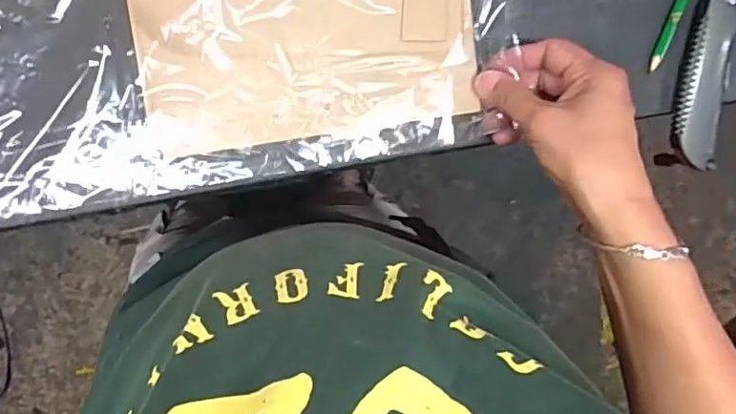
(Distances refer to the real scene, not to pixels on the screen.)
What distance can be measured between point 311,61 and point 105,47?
0.490 feet

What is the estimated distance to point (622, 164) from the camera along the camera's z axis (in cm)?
36.4

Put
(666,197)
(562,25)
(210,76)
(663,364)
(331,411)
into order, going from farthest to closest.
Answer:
(666,197), (562,25), (210,76), (663,364), (331,411)

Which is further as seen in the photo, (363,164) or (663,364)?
(363,164)

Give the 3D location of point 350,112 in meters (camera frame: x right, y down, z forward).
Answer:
(-0.015, -0.071, 0.412)

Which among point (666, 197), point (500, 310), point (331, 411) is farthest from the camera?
point (666, 197)

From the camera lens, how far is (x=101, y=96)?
38.1 cm

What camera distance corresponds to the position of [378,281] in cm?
29.2

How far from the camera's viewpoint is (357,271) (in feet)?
0.980

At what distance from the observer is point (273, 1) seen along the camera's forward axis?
0.388m

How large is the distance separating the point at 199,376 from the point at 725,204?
5.525 ft

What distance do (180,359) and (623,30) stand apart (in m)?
0.409

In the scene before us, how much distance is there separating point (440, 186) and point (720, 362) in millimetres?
1090

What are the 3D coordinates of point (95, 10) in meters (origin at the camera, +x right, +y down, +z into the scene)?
(-0.196, -0.141, 0.372)

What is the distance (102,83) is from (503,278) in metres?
1.204

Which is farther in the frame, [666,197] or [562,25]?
[666,197]

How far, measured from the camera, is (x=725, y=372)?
34.1cm

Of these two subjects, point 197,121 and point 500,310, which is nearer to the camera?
point 500,310

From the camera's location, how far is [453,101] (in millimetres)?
419

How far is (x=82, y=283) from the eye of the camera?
124.7 centimetres

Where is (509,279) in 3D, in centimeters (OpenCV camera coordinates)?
(34.2, 18.2, 143.1)

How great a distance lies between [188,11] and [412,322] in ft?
0.878

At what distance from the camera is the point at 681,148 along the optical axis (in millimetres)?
478
